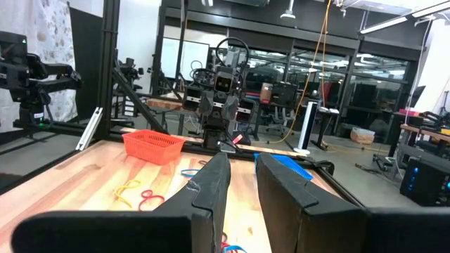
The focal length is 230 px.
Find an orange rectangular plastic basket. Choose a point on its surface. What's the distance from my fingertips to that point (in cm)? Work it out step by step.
Where the fingertips would meet: pixel (246, 163), depth ~ 10.9 cm
Orange rectangular plastic basket: pixel (155, 147), depth ~ 61.6 cm
Ahead = object depth - fingertip depth = 61.6 - 10.9 = 50.7 cm
Right of the fingertips ~ -19.4 cm
Down from the fingertips ~ 4.2 cm
Straight-line distance = sqrt(ahead**2 + right**2 + down**2) = sqrt(50.7**2 + (-19.4)**2 + 4.2**2) = 54.4 cm
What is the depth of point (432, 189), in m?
2.554
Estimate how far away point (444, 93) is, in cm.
332.0
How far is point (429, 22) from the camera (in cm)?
408.1
